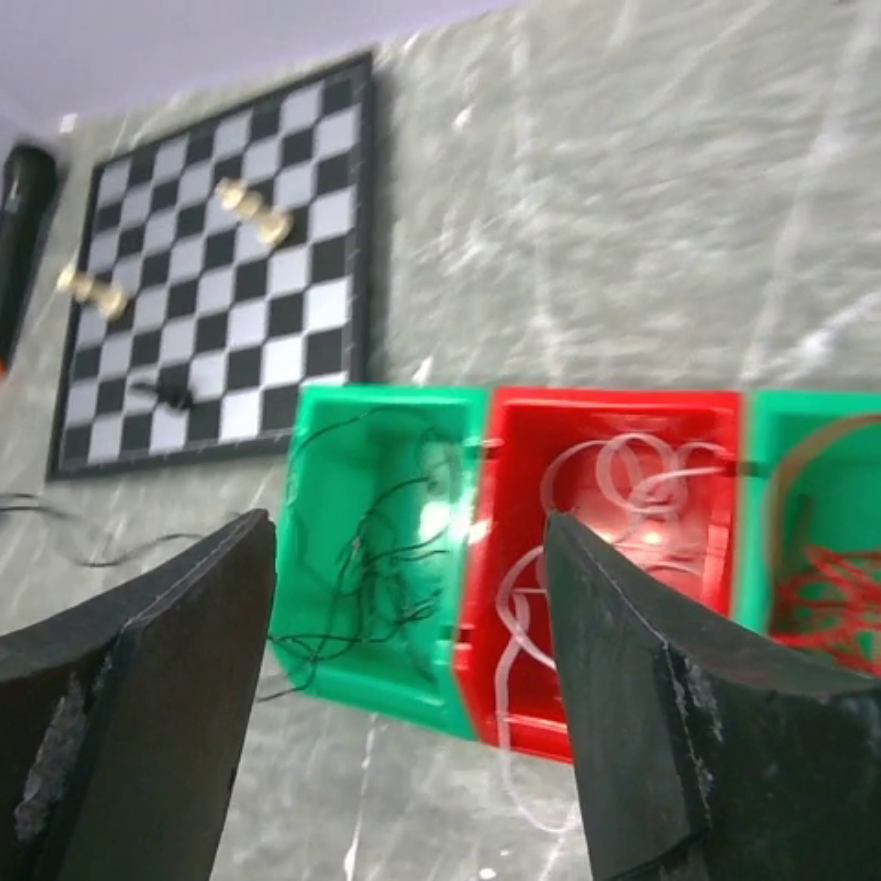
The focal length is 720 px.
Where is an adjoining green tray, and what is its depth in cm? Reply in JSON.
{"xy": [366, 441], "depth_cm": 46.1}
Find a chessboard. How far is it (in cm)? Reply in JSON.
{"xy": [234, 320], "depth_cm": 54.6}
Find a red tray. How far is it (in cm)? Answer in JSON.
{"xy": [536, 423], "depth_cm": 37.1}
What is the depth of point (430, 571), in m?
0.44
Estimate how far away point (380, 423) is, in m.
0.44
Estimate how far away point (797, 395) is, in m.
0.30
